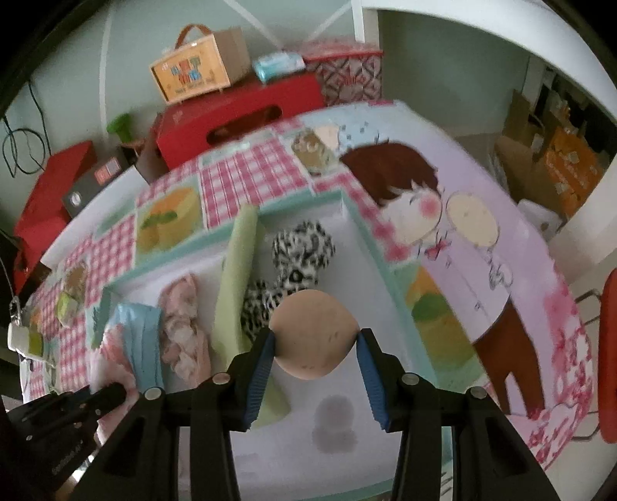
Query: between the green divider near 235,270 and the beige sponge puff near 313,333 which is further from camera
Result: the green divider
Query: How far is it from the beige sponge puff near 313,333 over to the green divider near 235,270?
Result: 8 centimeters
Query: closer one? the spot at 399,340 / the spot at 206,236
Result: the spot at 399,340
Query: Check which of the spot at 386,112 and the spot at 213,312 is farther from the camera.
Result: the spot at 386,112
